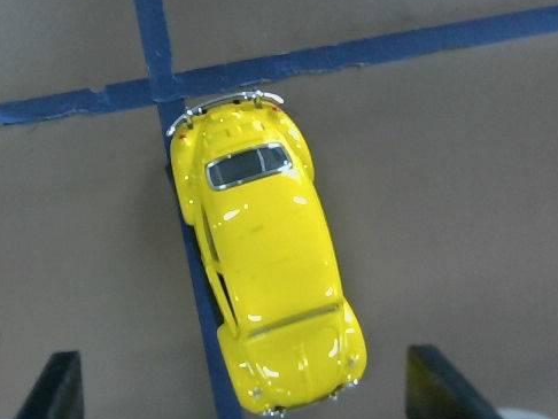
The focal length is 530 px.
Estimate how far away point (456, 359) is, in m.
0.204
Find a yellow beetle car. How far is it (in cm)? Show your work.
Position in the image: (292, 340)
Endpoints: (206, 269), (328, 233)
Size in the image = sqrt((328 - 206)^2 + (269 - 233)^2) = 127 px
Real size: about 4.0 cm
Distance = focal length * real size / size in the image = 530 * 4.0 / 127 = 16.7 cm
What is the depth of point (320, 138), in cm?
19.8
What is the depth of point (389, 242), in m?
0.201
